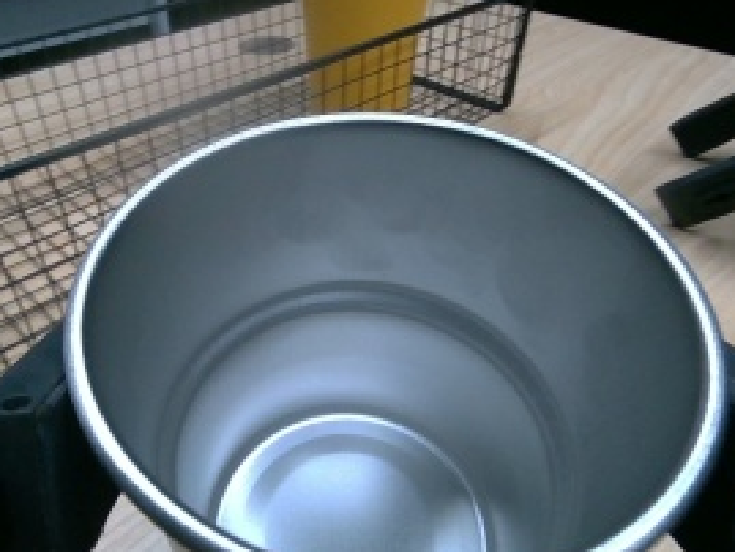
> 2 in: is the held cup seen at (x=362, y=367) farther than that from the camera?
Options: No | Yes
Yes
> i need the depth for pixel (x=351, y=465)
5 in
> How far do you reckon pixel (x=282, y=345) is from pixel (x=9, y=83)?
Options: 106 in | 18 in | 58 in | 32 in
18 in
> Depth check: is pixel (x=725, y=72) in front of pixel (x=520, y=181) from the camera's point of view?
Options: Yes | No
No
> Of pixel (x=9, y=83) and pixel (x=441, y=545), which has the smaller depth?
Options: pixel (x=9, y=83) | pixel (x=441, y=545)
pixel (x=441, y=545)
> Find out if pixel (x=282, y=345) is farther than 9 in from the camera
Options: Yes | No
No
> What's the depth of pixel (x=244, y=452) in this frame?
4 in
